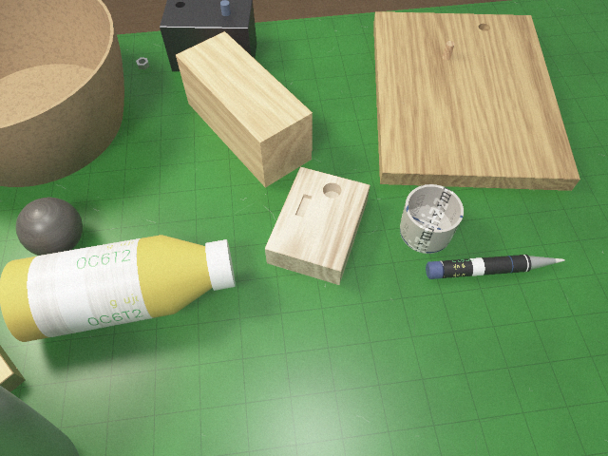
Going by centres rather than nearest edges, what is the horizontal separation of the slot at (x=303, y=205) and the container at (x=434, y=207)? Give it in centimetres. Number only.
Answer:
8.6
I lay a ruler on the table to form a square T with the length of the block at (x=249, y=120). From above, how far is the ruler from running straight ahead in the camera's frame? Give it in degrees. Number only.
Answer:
52
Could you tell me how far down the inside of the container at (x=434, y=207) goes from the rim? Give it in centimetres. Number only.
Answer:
2.3
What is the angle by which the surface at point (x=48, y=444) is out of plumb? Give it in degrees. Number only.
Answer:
4
